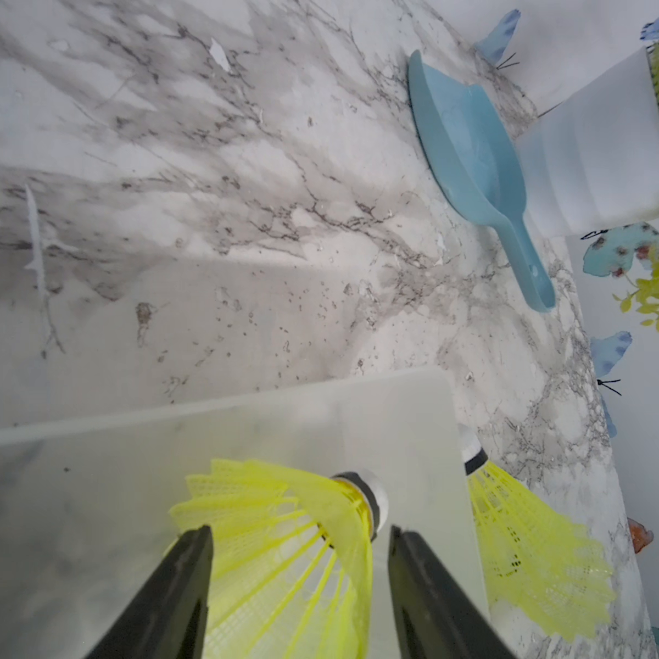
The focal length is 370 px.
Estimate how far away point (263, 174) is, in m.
0.167
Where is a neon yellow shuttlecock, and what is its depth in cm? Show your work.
Pixel: (547, 570)
Edges: (485, 581), (548, 507)
Size in pixels = √((548 - 485)² + (581 - 507)²) = 97 px
True size ≈ 5.1 cm
Depth = focal length × true size / size in pixels = 370 × 5.1 / 97 = 19.5 cm
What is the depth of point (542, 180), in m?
0.324
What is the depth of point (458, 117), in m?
0.310
